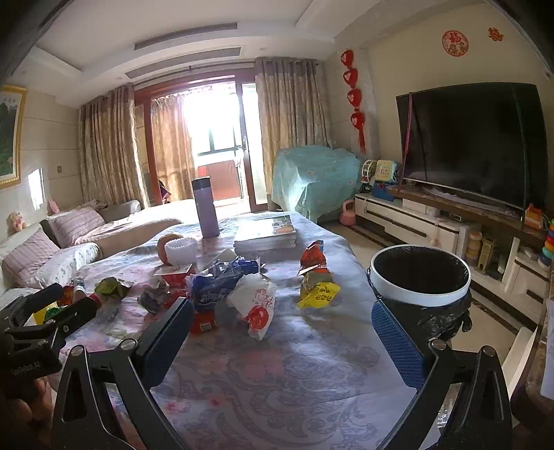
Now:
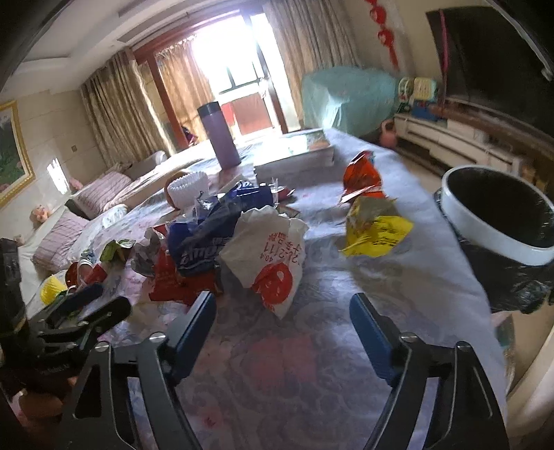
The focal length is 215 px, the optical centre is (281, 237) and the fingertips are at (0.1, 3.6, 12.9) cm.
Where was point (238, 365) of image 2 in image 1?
[234, 366]
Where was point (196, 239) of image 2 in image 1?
[212, 288]
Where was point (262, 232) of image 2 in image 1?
[253, 288]
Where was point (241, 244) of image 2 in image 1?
[240, 293]
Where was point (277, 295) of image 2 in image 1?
[259, 324]
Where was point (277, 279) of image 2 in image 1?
[259, 315]
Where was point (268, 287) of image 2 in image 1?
[254, 319]
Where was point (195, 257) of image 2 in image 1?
[208, 299]
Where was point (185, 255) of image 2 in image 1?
[204, 296]
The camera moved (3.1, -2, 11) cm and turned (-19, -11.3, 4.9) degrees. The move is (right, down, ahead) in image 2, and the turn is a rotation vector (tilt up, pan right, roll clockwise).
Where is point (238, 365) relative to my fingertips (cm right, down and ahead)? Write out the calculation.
Same point in image 1: (234, 366)
Lens distortion: too large to triangulate
Estimated depth: about 13.0 cm
Right of the camera: about -3.1 cm
Down from the camera: about 9.0 cm
Offset = (right, down, depth) - fingertips = (-3.1, 9.0, 13.0) - (0.1, 3.6, 12.9) = (-3.2, 5.4, 0.1) cm
Would the fingertips close on that exact spot? no
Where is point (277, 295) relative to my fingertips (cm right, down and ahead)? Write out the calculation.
Same point in image 1: (259, 324)
Lens distortion: too large to triangulate
Estimated depth: about 14.6 cm
Right of the camera = (x - centre x) * depth / focal length = (277 - 281) * 14.6 / 215 = -0.3 cm
Down from the camera = (y - centre y) * depth / focal length = (295 - 237) * 14.6 / 215 = 3.9 cm
Offset = (right, down, depth) - fingertips = (-0.3, 3.9, 14.6) - (0.1, 3.6, 12.9) = (-0.4, 0.3, 1.7) cm
Would the fingertips close on that exact spot? no
